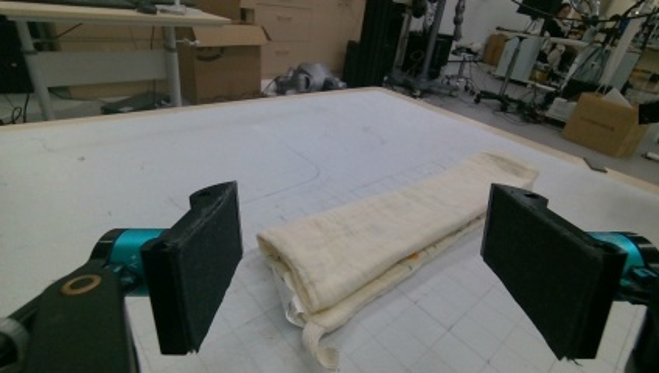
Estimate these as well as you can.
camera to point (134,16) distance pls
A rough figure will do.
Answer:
124 centimeters.
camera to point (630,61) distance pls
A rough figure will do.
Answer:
309 centimeters.
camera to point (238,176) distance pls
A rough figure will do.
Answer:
32 centimeters.
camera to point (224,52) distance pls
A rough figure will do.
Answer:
228 centimeters.
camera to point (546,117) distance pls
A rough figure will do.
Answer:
315 centimeters.
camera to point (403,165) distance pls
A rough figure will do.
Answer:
38 centimeters.
